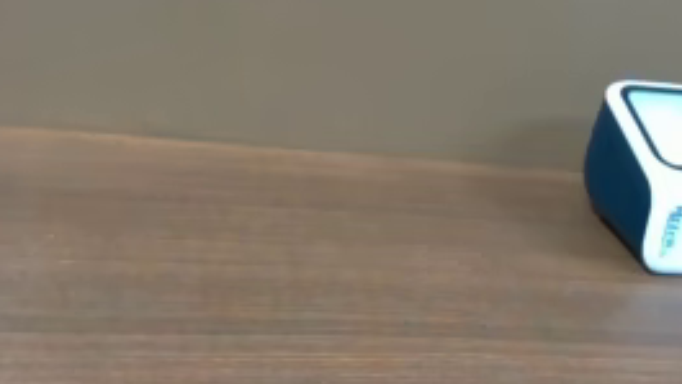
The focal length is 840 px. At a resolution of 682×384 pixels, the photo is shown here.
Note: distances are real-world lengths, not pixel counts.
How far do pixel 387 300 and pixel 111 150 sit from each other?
24.2 centimetres

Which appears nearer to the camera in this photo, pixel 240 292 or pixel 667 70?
pixel 240 292

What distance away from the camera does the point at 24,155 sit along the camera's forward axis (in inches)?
22.19

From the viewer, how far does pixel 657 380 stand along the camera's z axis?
0.432 metres

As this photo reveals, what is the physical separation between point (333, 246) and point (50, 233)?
16.7cm

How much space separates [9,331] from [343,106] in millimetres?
310

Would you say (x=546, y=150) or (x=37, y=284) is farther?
(x=546, y=150)

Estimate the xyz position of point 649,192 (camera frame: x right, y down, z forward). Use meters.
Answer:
(0.190, 0.001, 0.518)

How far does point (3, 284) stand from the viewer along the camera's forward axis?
1.405ft

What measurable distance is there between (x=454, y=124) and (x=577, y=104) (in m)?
0.096

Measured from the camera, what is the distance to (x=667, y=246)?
52.3 centimetres

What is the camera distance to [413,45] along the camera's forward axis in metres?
0.610

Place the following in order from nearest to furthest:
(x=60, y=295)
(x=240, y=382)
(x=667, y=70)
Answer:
(x=240, y=382)
(x=60, y=295)
(x=667, y=70)

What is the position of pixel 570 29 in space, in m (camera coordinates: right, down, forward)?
(0.166, -0.116, 0.618)

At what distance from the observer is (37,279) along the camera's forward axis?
43.5 centimetres

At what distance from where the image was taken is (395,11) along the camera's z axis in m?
0.597

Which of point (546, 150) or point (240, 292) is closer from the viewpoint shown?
point (240, 292)

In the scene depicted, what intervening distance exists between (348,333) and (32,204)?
216 mm

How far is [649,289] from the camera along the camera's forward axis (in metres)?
0.515

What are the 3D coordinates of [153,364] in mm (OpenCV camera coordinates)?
(-88, 81, 387)

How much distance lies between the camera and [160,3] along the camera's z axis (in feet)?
1.892

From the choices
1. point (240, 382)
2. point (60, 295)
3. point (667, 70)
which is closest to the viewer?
point (240, 382)

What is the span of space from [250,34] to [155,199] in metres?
0.141
